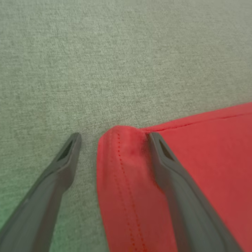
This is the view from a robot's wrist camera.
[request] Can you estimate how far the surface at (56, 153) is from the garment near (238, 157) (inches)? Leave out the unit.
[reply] 4.7
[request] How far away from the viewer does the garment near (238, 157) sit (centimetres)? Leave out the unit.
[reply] 12.2
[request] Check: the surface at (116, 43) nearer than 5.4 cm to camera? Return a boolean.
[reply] False
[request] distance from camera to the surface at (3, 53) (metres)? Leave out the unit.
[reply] 0.091
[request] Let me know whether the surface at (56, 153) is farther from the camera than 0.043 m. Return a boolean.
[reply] True
